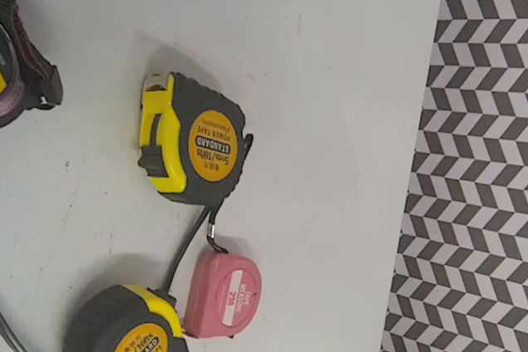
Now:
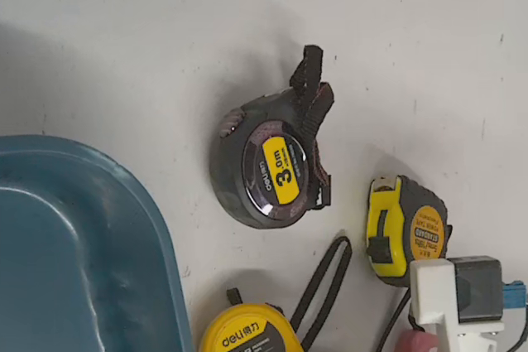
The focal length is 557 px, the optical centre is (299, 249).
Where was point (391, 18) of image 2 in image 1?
out of view
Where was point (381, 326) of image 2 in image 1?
[172, 250]
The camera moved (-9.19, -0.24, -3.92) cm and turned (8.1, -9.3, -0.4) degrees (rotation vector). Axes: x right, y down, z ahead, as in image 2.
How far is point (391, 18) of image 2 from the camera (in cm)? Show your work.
Same point in image 1: out of view, so can't triangulate
Depth by eye ~ 42.5 cm
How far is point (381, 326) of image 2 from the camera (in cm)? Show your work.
Same point in image 1: (172, 250)
Lens distortion: small
Corrected for the turn = (172, 250) rotated by (-8.1, 9.3, 0.4) degrees = (264, 328)
Shift in x = 264 - 381 = -117 px
Pixels from centre = 264 - 299 = -35 px
Depth = (focal length * move right - pixels from centre * move ahead) / shift = (557 * (-9.19) - (-35) * (-3.92)) / (-117) = (-5118.83 - 137.2) / (-117) = -5256.03 / (-117) = 44.9 cm
